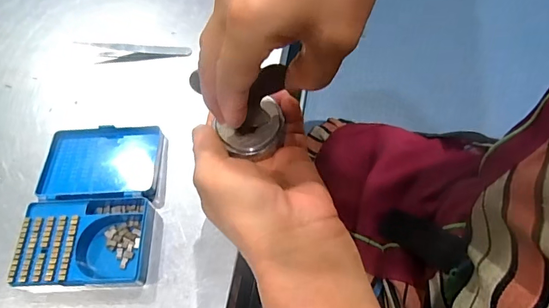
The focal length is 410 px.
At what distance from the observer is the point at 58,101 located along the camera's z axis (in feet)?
1.40

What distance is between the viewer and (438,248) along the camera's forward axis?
354 millimetres

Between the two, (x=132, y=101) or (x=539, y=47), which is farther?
(x=539, y=47)

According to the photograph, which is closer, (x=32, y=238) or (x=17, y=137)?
(x=32, y=238)

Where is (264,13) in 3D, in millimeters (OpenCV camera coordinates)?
(-4, -61, 177)

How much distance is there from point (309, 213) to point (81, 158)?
9.88 inches

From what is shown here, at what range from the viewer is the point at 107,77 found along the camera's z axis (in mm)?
438

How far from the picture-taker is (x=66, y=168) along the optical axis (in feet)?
1.22

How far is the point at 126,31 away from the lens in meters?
0.45

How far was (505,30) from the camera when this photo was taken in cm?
130.7

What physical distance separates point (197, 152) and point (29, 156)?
23.7cm

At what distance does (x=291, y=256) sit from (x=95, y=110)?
0.30m

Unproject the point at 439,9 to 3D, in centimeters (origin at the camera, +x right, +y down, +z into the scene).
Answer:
(50.8, -44.5, 126.2)

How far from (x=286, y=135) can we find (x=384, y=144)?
0.998ft

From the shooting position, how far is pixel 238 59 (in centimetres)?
19.5

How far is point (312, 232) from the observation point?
0.716ft

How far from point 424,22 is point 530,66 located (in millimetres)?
406

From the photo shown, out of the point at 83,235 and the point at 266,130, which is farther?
the point at 83,235

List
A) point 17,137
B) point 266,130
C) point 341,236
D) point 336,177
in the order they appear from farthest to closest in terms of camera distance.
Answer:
point 336,177 > point 17,137 > point 266,130 > point 341,236

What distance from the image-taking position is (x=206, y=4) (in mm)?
470

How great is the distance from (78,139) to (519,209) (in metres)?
0.36

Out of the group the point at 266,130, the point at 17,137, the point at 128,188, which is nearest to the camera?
the point at 266,130

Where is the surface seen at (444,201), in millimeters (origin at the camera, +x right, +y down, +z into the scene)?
(164, 45, 399)
